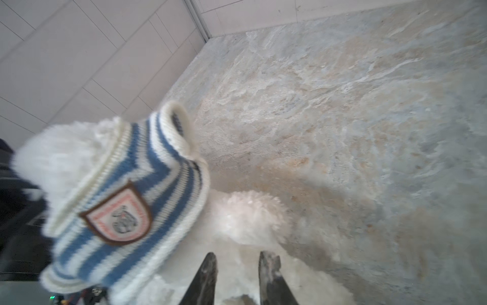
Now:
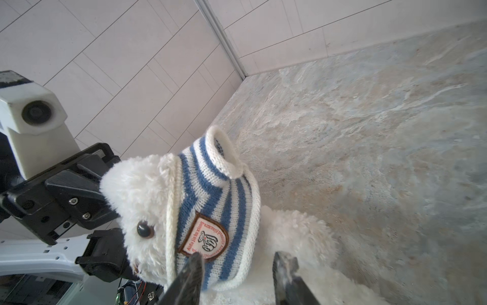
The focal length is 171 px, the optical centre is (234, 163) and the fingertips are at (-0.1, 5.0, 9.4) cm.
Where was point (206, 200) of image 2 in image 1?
[147, 173]
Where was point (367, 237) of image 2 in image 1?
[330, 208]
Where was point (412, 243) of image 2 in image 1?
[369, 212]
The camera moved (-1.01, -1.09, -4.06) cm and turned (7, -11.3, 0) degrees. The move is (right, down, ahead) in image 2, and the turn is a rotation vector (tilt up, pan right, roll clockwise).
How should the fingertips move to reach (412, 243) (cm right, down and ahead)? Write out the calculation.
Match in image 1: (369, 212)
Lens distortion: small
Without the rotation = (369, 212) rotated by (-7, 11.3, 0) degrees = (445, 249)
Shift in x = 445 - 412 = 33 px
Pixels from centre = 445 - 234 = 211 px
Depth = (focal length * move right - pixels from centre * move ahead) / shift = (171 * (-1.01) - 211 * (-4.06)) / 33 = (-172.71 - (-856.66)) / 33 = 683.95 / 33 = 20.7 cm
Right of the camera: about 21.6 cm
Down from the camera: about 8.9 cm
Offset = (right, down, depth) - fingertips = (21.6, 8.9, 20.7) - (-0.1, 5.0, 9.4) = (21.7, 3.9, 11.3) cm
Would the fingertips close on that exact spot? no
